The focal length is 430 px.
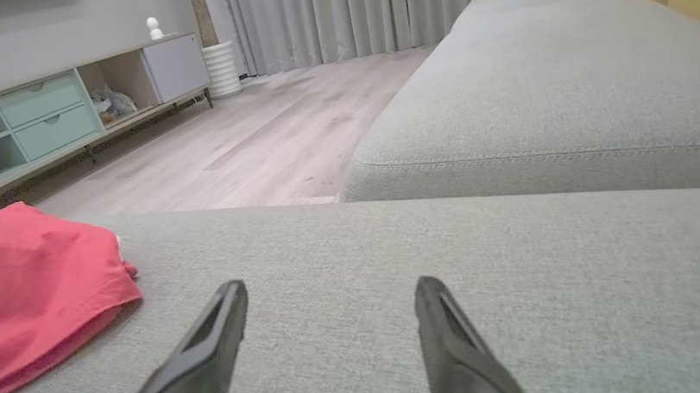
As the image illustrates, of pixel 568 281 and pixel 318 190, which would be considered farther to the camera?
pixel 318 190

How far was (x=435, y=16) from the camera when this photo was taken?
10.924 ft

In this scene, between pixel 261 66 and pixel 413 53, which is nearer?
pixel 413 53

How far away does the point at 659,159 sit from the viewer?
428mm

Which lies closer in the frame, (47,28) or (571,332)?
(571,332)

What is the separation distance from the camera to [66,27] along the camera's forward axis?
2.34m

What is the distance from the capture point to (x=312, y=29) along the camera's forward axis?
361.6 centimetres

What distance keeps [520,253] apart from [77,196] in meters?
2.05

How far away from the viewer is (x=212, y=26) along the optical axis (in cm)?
320.3

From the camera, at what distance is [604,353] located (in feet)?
0.51

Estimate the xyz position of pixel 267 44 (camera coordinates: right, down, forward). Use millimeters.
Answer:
(-703, -1268, 3757)

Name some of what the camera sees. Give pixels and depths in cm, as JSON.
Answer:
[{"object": "low media cabinet", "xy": [14, 130], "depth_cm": 176.5}]

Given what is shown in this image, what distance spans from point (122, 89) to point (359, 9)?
184.8 centimetres

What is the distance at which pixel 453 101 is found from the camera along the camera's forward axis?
1.959ft

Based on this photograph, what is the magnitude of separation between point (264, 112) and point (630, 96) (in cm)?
221.7

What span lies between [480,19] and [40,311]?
1272mm

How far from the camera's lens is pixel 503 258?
0.23 metres

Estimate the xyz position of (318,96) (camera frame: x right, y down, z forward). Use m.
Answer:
(-0.189, -0.570, 2.573)
